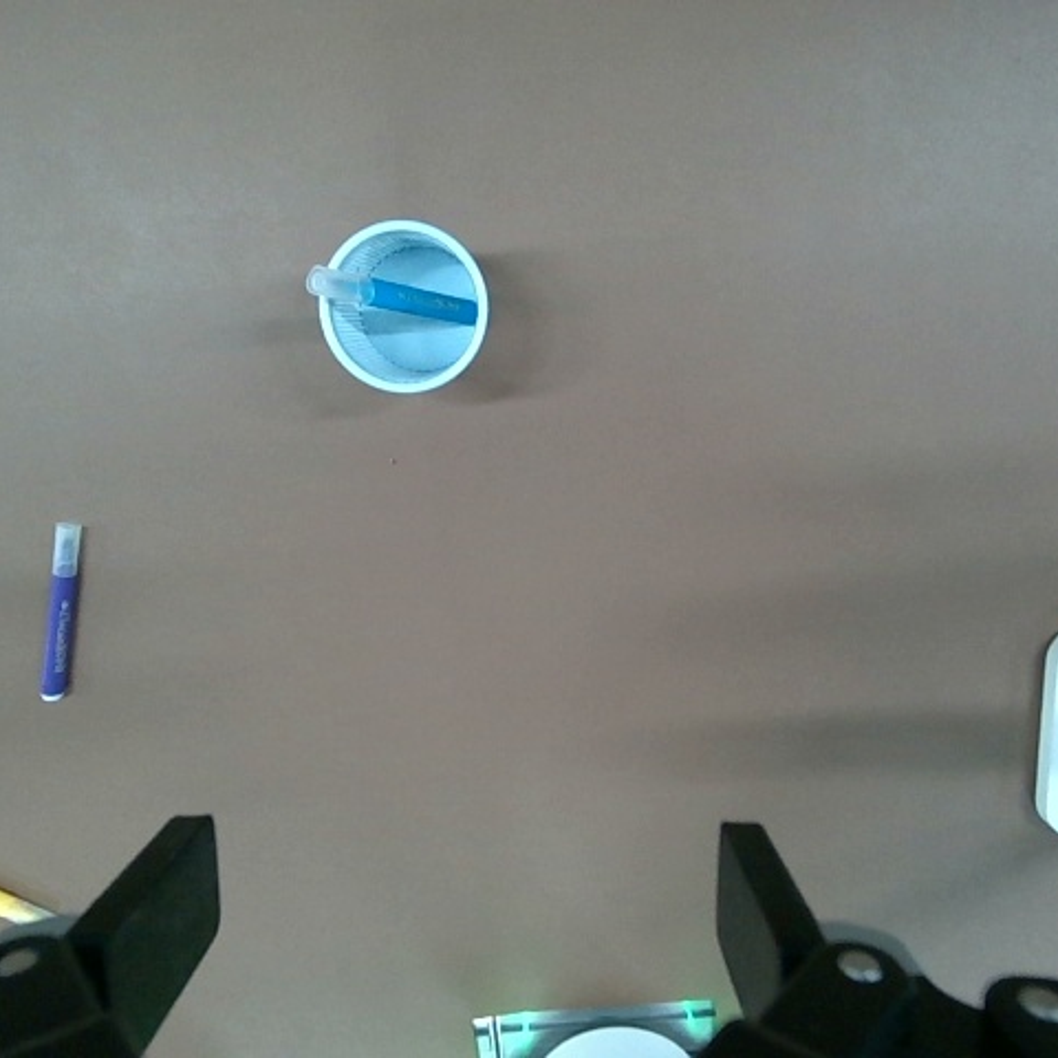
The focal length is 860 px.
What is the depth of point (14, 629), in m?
0.60
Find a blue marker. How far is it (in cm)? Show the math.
Position in the image: (69, 534)
Endpoints: (53, 700), (70, 522)
Size in pixels = √((70 − 53)² + (700 − 522)²) = 179 px
Physical size ≈ 13.1 cm
Distance from the camera = focal length × physical size / size in pixels = 860 × 13.1 / 179 = 62.9 cm
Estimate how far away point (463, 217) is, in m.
0.54
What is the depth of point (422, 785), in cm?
63.2
